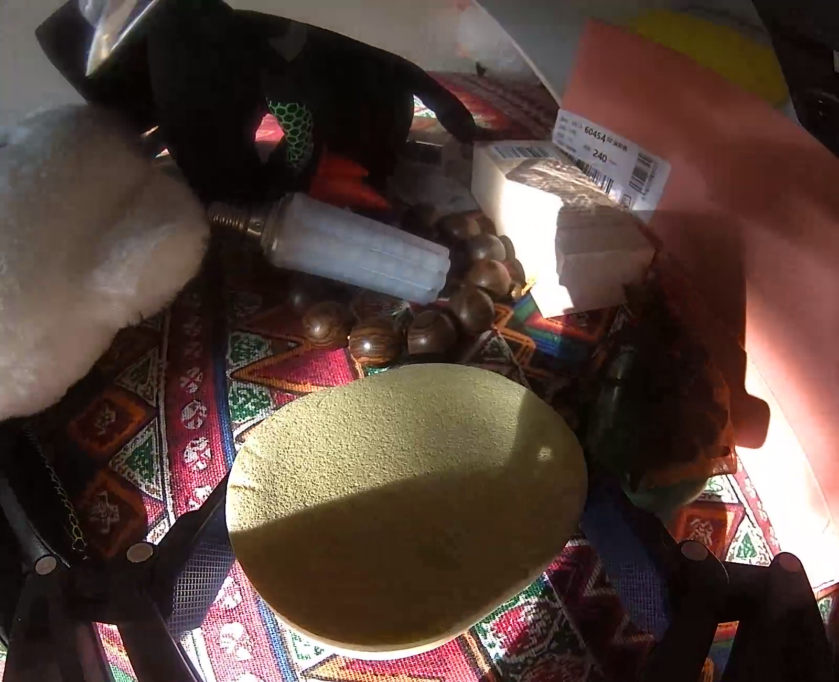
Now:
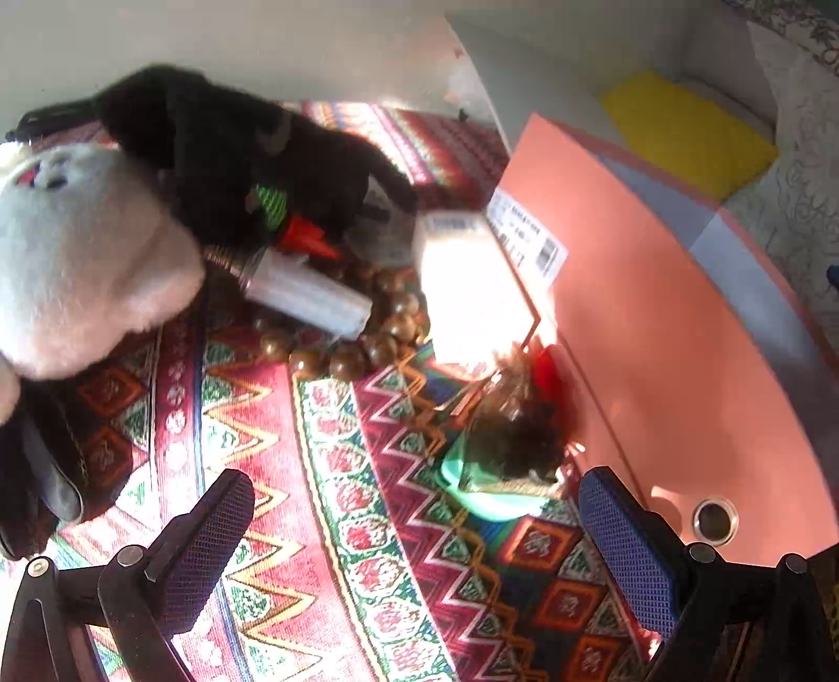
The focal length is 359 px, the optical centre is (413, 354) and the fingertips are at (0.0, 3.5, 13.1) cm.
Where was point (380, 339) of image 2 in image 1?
[471, 295]
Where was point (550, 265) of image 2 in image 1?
[650, 184]
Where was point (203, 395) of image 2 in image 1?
[232, 411]
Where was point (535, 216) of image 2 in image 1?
[617, 132]
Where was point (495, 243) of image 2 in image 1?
[575, 168]
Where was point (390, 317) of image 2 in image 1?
[473, 267]
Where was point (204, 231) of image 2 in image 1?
[205, 184]
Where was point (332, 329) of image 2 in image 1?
[399, 291]
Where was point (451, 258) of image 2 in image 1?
[533, 186]
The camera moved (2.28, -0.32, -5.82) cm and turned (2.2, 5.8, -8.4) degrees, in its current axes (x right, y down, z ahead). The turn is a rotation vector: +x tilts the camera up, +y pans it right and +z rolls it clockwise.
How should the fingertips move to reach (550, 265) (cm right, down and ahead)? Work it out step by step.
In image 1: (650, 184)
Lens distortion: too large to triangulate
Depth by eye ≈ 20.5 cm
Right of the camera ≈ 8.4 cm
Down from the camera ≈ -5.5 cm
Offset = (right, down, depth) - fingertips = (8.4, -5.5, 20.5) - (0.0, 3.5, 13.1) = (8.4, -9.0, 7.4) cm
Between the fingers? no
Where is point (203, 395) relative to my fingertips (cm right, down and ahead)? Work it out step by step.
In image 1: (232, 411)
Lens distortion: too large to triangulate
Depth by eye ≈ 16.4 cm
Right of the camera ≈ -10.9 cm
Down from the camera ≈ 2.2 cm
Offset = (right, down, depth) - fingertips = (-10.9, 2.2, 16.4) - (0.0, 3.5, 13.1) = (-10.9, -1.3, 3.3) cm
Between the fingers? no
